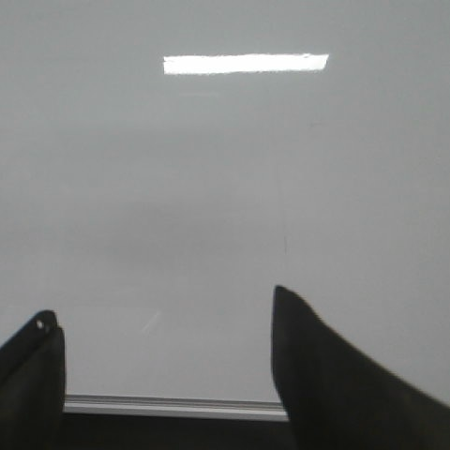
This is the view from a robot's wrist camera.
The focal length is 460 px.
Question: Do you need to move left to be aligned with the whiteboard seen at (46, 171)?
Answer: Yes.

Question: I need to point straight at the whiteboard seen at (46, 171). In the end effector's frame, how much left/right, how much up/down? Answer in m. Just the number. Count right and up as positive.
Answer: [-0.100, -0.030]

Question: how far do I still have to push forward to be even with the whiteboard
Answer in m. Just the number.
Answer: 0.272

